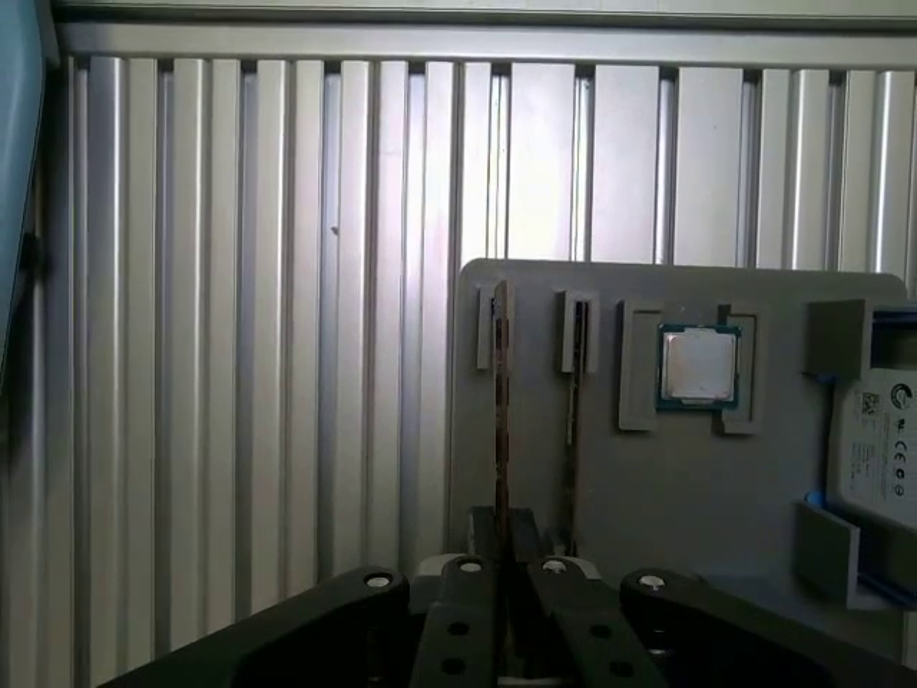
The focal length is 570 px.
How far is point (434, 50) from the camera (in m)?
0.263
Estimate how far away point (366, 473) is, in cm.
27.0
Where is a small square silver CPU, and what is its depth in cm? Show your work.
Pixel: (698, 354)
Edges: (697, 404), (699, 327)
Apparent span = sqrt((699 - 697)**2 + (404 - 327)**2) = 77 px
True span ~ 3.4 cm
Depth = focal length * true span / apparent span = 570 * 3.4 / 77 = 25.2 cm
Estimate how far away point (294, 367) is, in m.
0.268
